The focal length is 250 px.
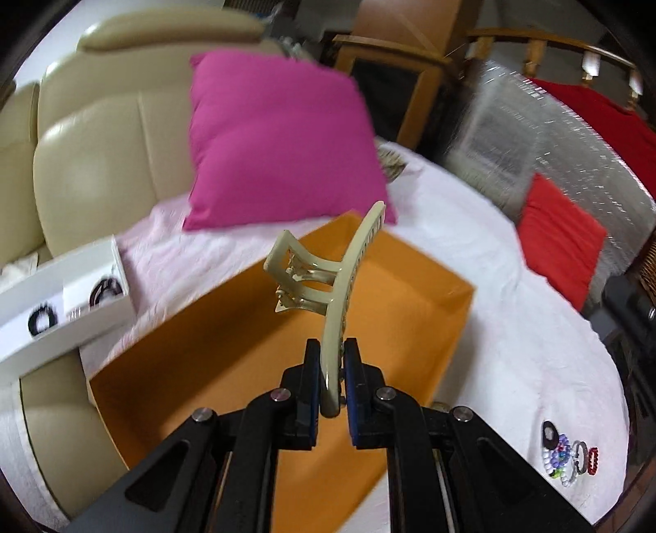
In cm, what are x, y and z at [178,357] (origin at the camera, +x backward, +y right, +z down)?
(-20.6, -14.4, 7.3)

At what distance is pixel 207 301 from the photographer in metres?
0.208

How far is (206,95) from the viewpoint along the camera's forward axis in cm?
28.4

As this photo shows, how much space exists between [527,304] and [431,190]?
35.1 cm

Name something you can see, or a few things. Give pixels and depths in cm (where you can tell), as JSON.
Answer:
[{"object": "white tray", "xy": [62, 328]}, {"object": "cream leather sofa", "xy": [103, 156]}, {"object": "orange box", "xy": [410, 295], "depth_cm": 33.3}, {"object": "magenta cushion", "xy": [279, 140], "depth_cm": 32.3}, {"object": "white bedspread", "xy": [513, 328], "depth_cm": 34.1}]

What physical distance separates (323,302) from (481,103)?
1078mm

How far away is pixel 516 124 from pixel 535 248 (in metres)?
0.498

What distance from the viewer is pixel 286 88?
0.322 m

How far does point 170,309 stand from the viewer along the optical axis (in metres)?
0.243

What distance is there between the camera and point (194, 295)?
0.867ft

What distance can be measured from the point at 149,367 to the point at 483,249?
62.6 centimetres

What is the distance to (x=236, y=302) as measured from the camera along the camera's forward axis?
0.245 metres

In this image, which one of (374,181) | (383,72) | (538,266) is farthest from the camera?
(383,72)

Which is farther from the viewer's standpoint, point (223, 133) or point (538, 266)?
point (538, 266)

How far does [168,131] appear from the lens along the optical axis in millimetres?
310

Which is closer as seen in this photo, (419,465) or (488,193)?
(419,465)

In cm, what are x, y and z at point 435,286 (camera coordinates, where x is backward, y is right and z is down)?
(-31.3, 14.3, 0.6)

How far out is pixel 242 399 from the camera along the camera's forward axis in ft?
0.645
